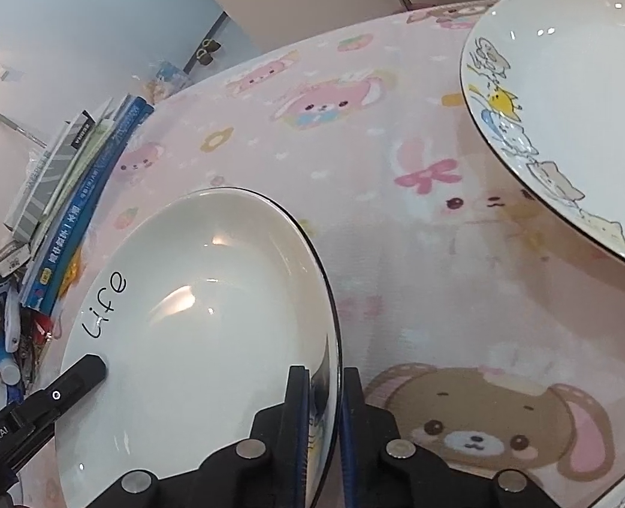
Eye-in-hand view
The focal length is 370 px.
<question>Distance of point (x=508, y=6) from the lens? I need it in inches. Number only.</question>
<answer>5.8</answer>
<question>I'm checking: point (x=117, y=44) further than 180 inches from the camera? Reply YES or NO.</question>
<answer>NO</answer>
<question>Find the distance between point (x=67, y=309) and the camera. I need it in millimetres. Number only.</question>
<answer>312</answer>
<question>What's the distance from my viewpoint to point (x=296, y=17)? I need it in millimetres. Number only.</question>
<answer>1369</answer>
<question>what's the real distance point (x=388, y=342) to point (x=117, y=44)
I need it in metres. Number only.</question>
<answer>2.840</answer>
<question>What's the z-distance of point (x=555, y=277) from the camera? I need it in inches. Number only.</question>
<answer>4.4</answer>
